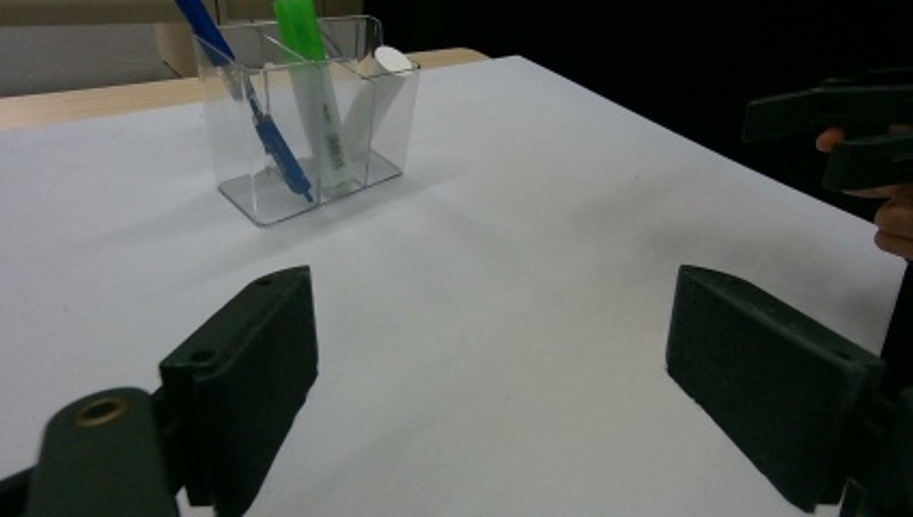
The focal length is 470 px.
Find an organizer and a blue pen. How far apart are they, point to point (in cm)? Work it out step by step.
Organizer: at (308, 119), depth ≈ 27.0 cm
Blue pen: at (203, 26), depth ≈ 24.7 cm
Difference in the image plane ≈ 6.6 cm
Depth difference = 27.0 − 24.7 = 2.3 cm
Total distance = √(difference in the image plane² + depth difference²) = √(6.6² + 2.3²) = 7.0 cm
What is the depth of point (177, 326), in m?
0.227
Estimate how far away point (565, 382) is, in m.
0.249
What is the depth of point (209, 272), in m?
0.257
